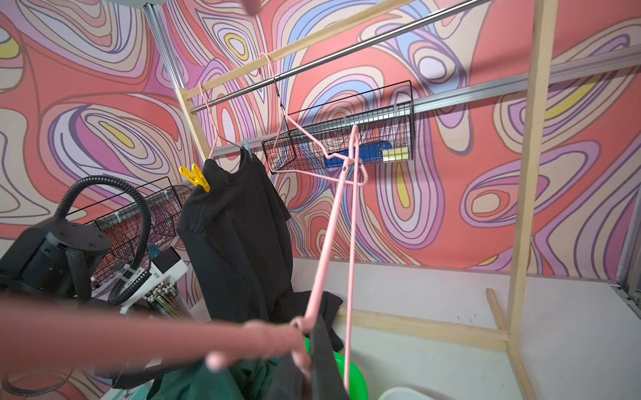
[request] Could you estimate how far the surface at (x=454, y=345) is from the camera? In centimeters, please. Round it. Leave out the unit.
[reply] 48
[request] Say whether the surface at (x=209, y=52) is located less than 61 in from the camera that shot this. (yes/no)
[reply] yes
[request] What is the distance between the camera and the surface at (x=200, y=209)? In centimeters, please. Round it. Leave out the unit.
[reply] 36
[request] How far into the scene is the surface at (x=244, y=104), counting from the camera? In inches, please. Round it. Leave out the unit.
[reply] 31
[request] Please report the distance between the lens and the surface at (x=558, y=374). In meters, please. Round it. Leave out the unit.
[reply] 0.39
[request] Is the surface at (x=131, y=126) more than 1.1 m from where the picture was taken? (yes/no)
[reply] no
